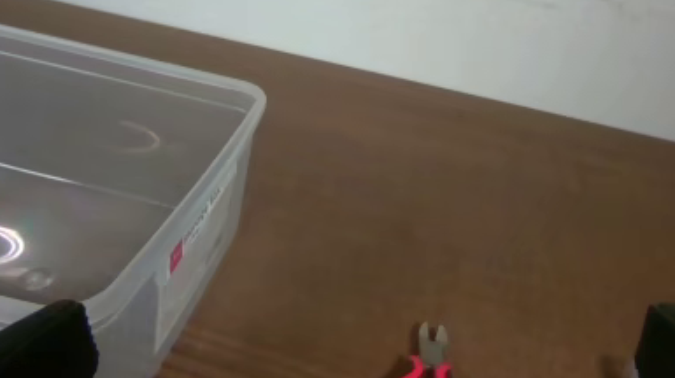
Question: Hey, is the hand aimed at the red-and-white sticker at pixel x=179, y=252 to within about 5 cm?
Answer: nope

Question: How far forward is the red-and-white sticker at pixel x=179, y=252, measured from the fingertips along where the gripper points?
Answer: 12.6 cm

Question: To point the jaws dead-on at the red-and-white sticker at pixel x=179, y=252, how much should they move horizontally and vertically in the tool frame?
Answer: 8.0 cm left / 8.1 cm down

